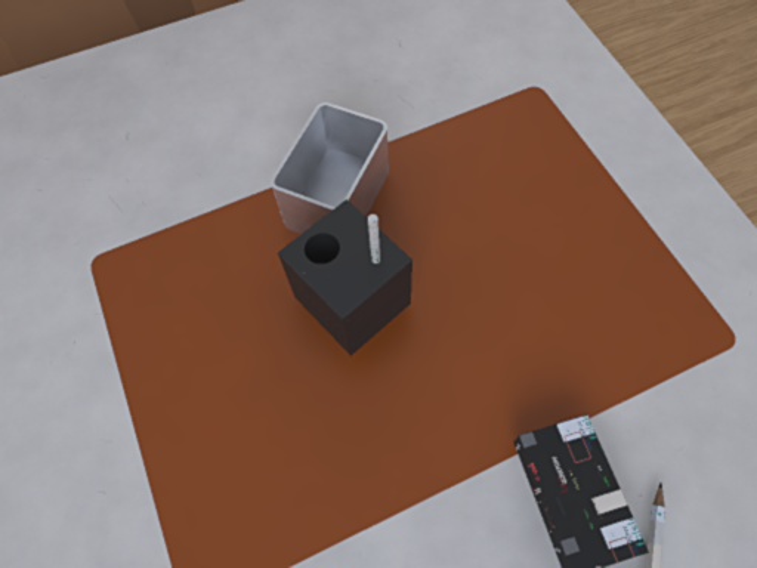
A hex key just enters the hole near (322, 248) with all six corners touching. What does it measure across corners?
25 millimeters.
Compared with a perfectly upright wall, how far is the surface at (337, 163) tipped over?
90°.
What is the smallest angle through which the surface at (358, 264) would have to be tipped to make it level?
0°.
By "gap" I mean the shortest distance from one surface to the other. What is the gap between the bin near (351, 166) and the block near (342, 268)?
5 millimeters.
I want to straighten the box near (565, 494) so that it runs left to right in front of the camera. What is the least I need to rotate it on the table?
74°.
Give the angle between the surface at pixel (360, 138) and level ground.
90°.
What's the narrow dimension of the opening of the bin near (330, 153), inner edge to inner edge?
58 millimeters.
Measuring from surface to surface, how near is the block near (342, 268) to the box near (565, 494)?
128 millimeters.
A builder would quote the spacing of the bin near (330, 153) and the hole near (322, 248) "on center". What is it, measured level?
95 millimeters.
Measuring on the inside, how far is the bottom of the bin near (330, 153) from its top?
57 millimeters.
